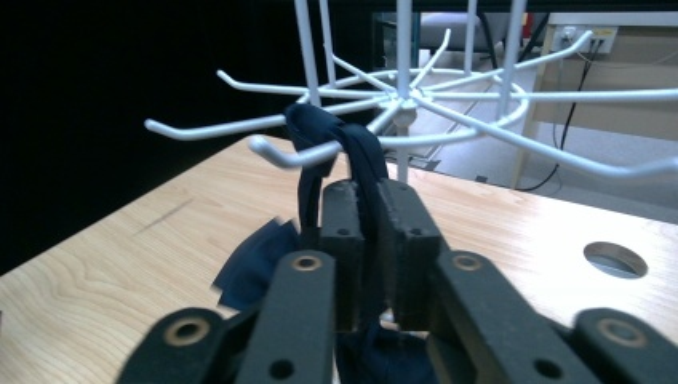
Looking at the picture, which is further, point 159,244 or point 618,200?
point 618,200

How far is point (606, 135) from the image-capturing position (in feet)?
6.087

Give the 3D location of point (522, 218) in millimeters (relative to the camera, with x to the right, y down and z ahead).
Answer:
(206, 30, 388)

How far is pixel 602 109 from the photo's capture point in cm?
119.4

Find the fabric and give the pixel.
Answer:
[255, 268]

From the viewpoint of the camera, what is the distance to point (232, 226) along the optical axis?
41.5 centimetres

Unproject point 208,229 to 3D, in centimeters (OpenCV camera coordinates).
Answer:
(-15.4, 4.5, 41.3)

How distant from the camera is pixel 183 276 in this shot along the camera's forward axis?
35.4 centimetres

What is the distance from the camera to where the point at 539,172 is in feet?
5.250

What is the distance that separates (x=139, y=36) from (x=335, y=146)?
3.768ft

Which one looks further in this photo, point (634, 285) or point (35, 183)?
point (35, 183)

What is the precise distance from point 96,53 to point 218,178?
714mm

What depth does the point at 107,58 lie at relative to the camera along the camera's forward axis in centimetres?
94.8

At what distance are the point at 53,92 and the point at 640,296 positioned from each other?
3.874 feet

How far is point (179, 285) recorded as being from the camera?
343 mm

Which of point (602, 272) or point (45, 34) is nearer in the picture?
point (602, 272)

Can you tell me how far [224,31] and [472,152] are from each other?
1.328 m

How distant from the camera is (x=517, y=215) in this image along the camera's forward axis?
394 mm
